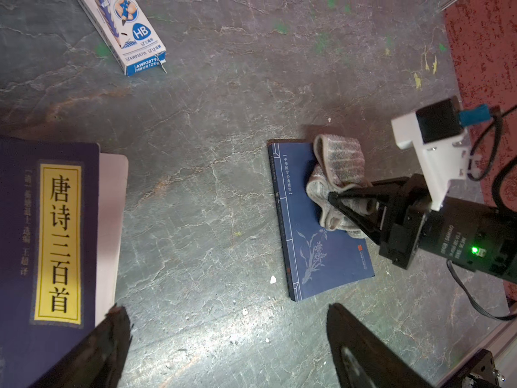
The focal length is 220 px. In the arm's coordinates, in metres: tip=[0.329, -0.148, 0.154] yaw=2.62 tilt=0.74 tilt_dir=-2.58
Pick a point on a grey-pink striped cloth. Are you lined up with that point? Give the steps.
Grey-pink striped cloth: at (339, 164)
Where the gripper would land if it went straight down: (174, 267)
Gap right in the image ≈ 0.196 m
Gap up in the image ≈ 0.113 m
Image right, in the arm's axes = (cos(yaw), sin(yaw)) = (cos(2.62), sin(2.62)) = (-0.867, 0.498)
Image up, in the arm's axes = (-sin(yaw), cos(yaw)) = (-0.498, -0.867)
Move = gap right · image right + gap up · image up = 0.196 · (-0.867, 0.498) + 0.113 · (-0.498, -0.867) = (-0.226, 0.000) m
New position = tip + move = (0.329, -0.148) + (-0.226, 0.000) = (0.103, -0.148) m
Length of the move = √((-0.226)² + 0.000²) = 0.226 m
Lined up (within 0.02 m)? 0.226 ≥ 0.02, so no
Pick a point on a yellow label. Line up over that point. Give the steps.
Yellow label: at (58, 243)
Where the gripper would land if it went straight down: (174, 267)
Gap right in the image ≈ -0.083 m
Gap up in the image ≈ 0.028 m
Image right, in the arm's axes = (cos(yaw), sin(yaw)) = (cos(2.62), sin(2.62)) = (-0.867, 0.498)
Image up, in the arm's axes = (-sin(yaw), cos(yaw)) = (-0.498, -0.867)
Move = gap right · image right + gap up · image up = -0.083 · (-0.867, 0.498) + 0.028 · (-0.498, -0.867) = (0.058, -0.066) m
New position = tip + move = (0.329, -0.148) + (0.058, -0.066) = (0.387, -0.214) m
Length of the move = √(0.058² + (-0.066)²) = 0.088 m
Lined up before the move (within 0.02 m)? 0.088 ≥ 0.02, so no
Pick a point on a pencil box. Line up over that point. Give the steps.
Pencil box: at (132, 36)
Where the gripper would land if it went straight down: (174, 267)
Gap right in the image ≈ -0.054 m
Gap up in the image ≈ 0.219 m
Image right, in the arm's axes = (cos(yaw), sin(yaw)) = (cos(2.62), sin(2.62)) = (-0.867, 0.498)
Image up, in the arm's axes = (-sin(yaw), cos(yaw)) = (-0.498, -0.867)
Move = gap right · image right + gap up · image up = -0.054 · (-0.867, 0.498) + 0.219 · (-0.498, -0.867) = (-0.062, -0.217) m
New position = tip + move = (0.329, -0.148) + (-0.062, -0.217) = (0.267, -0.365) m
Length of the move = √((-0.062)² + (-0.217)²) = 0.226 m
Lined up before the move (within 0.02 m)? 0.226 ≥ 0.02, so no
